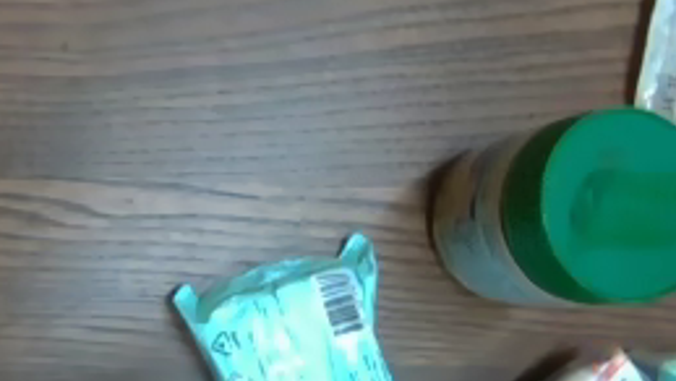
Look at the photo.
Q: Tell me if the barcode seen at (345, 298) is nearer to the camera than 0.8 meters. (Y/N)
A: Y.
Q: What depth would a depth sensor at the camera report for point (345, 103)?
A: 0.357 meters.
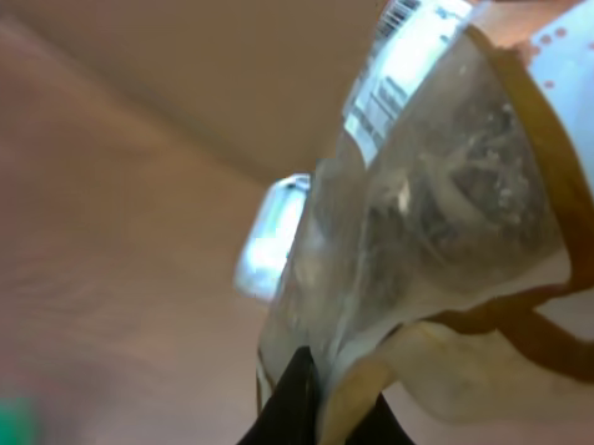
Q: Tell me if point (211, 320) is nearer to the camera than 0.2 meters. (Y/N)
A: N.
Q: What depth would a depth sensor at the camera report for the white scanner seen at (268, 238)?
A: 0.439 meters.
